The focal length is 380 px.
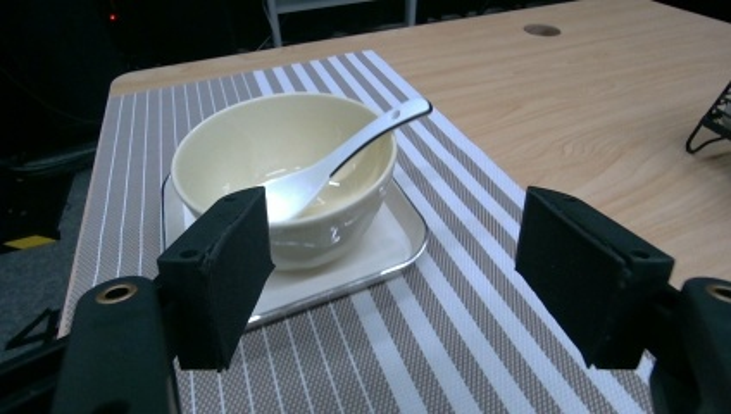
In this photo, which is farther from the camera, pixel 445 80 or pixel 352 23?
pixel 352 23

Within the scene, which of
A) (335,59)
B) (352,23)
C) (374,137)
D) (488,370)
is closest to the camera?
(488,370)

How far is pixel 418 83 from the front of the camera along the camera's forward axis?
1.327 feet

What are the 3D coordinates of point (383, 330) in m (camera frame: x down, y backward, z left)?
(0.066, -0.200, -0.010)

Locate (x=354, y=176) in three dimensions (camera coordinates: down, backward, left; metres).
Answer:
(-0.021, -0.253, 0.008)

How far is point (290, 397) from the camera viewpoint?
176mm

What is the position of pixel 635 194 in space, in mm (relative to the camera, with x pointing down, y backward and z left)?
(-10, -274, -199)

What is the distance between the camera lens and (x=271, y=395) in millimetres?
177

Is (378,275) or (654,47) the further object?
(654,47)

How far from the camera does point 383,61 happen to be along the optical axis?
44.7cm

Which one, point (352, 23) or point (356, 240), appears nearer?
point (356, 240)

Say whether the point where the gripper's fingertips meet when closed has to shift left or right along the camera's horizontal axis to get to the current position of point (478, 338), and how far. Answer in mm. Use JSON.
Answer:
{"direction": "right", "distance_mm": 49}

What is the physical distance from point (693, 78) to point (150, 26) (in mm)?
2087

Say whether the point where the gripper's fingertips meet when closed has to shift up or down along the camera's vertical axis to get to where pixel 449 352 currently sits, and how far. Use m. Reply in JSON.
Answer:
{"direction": "down", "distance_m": 0.072}

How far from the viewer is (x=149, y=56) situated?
1.850m

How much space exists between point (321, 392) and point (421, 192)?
0.155 meters

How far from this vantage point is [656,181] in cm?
28.3

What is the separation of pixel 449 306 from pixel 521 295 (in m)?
0.043

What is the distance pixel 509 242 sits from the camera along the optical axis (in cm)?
24.2

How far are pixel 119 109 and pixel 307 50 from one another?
0.225 metres

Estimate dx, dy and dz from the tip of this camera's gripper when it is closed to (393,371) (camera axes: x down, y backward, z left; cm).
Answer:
(7.9, -7.2, -0.4)

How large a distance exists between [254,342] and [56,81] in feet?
5.054

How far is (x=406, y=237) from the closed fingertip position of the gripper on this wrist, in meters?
0.133

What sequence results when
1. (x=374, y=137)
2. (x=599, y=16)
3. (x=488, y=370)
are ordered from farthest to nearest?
(x=599, y=16)
(x=374, y=137)
(x=488, y=370)

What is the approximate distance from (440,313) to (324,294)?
64 mm

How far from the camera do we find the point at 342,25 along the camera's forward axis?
227.2 cm

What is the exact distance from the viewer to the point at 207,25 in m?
1.612
